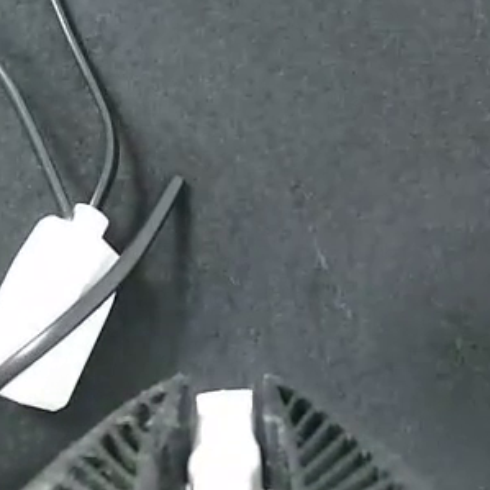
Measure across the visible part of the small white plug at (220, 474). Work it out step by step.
Actual size ≈ 1.2 cm
Endpoints: (187, 477), (262, 472)
Apparent size = √((262 - 187)² + (477 - 472)²) = 75 px
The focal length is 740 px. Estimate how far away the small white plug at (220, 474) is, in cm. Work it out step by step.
Depth = focal length × actual size / apparent size = 740 × 1.2 / 75 = 11.8 cm
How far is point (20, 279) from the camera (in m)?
0.198
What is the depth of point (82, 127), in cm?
23.4
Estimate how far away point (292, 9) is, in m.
0.240
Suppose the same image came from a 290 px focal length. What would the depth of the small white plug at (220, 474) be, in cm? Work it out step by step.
Depth = focal length × actual size / apparent size = 290 × 1.2 / 75 = 4.6 cm
